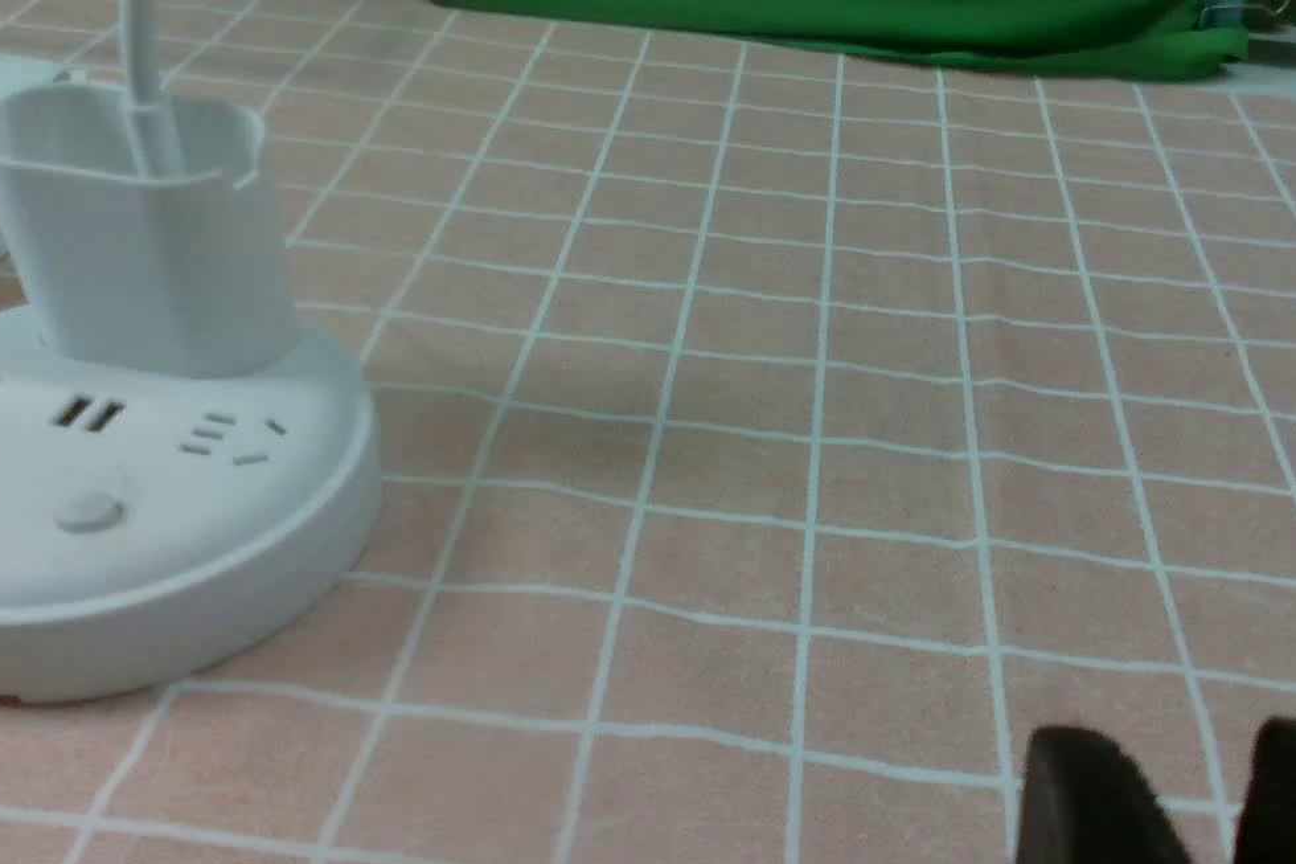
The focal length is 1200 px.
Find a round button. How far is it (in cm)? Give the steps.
Location: (93, 511)
Endpoints: (57, 512), (123, 512)
Span in pixels = 123 − 57 = 66 px
Physical span ≈ 1.4 cm
Depth = focal length × physical span ÷ span in pixels = 1200 × 1.4 ÷ 66 = 25.5 cm
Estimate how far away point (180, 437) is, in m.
0.299
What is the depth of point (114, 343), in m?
0.313
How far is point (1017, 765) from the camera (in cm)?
28.4
